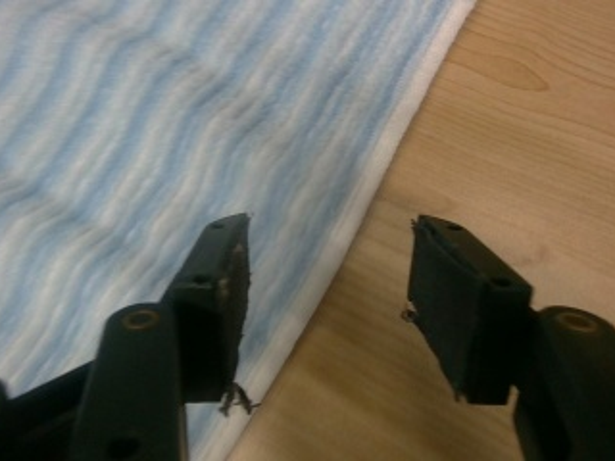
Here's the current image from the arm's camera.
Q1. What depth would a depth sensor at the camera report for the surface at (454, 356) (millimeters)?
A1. 79 millimetres

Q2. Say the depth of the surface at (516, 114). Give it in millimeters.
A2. 151 millimetres

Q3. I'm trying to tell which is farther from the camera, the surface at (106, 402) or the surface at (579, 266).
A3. The surface at (579, 266)

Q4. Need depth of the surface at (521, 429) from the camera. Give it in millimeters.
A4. 71 millimetres

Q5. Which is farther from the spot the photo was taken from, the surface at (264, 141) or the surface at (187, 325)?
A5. The surface at (264, 141)

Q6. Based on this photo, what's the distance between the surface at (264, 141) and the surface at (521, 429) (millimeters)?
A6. 113 millimetres

